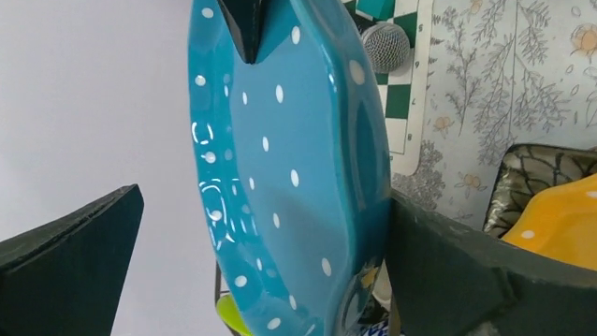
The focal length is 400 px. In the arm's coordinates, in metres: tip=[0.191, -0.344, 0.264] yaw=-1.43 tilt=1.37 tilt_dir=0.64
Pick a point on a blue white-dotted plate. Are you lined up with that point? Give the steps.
Blue white-dotted plate: at (289, 135)
Going straight down, the gripper lands at: (314, 193)
Offset right in the image ≈ -0.014 m
Offset up in the image ≈ 0.025 m
Image right, in the arm's axes = (cos(yaw), sin(yaw)) = (cos(-1.43), sin(-1.43)) = (0.140, -0.990)
Image up, in the arm's axes = (-sin(yaw), cos(yaw)) = (0.990, 0.140)
Move = offset right × image right + offset up × image up = -0.014 × (0.140, -0.990) + 0.025 × (0.990, 0.140) = (0.023, 0.017) m
Goal = tip + move = (0.191, -0.344) + (0.023, 0.017) = (0.214, -0.327) m
Length of the move = √(0.023² + 0.017²) = 0.029 m
Lined up (within 0.02 m)? 0.029 ≥ 0.02, so no
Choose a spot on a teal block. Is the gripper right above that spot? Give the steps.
Teal block: at (375, 4)
Going straight down, the gripper lands at: (314, 193)
Offset right in the image ≈ -0.199 m, after correcting for the viewing angle (in raw pixels, the point is right of the landing spot)
Offset up in the image ≈ 0.223 m
Image right, in the arm's axes = (cos(yaw), sin(yaw)) = (cos(-1.43), sin(-1.43)) = (0.140, -0.990)
Image up, in the arm's axes = (-sin(yaw), cos(yaw)) = (0.990, 0.140)
Move = offset right × image right + offset up × image up = -0.199 × (0.140, -0.990) + 0.223 × (0.990, 0.140) = (0.193, 0.228) m
Goal = tip + move = (0.191, -0.344) + (0.193, 0.228) = (0.384, -0.116) m
Length of the move = √(0.193² + 0.228²) = 0.299 m
Lined up (within 0.02 m)? 0.299 ≥ 0.02, so no
